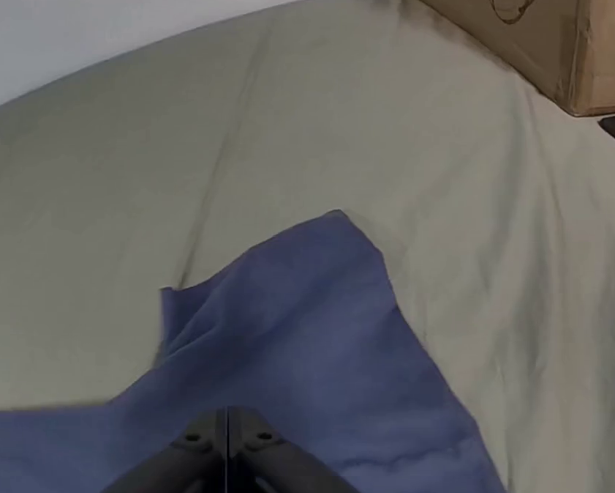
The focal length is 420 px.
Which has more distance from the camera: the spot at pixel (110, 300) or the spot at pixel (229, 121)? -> The spot at pixel (229, 121)
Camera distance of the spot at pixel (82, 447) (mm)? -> ~218 millimeters
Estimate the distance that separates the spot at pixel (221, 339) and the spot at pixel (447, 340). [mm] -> ~142 millimeters
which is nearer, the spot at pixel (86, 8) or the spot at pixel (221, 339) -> The spot at pixel (221, 339)
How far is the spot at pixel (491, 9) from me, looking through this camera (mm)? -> ~477 millimeters
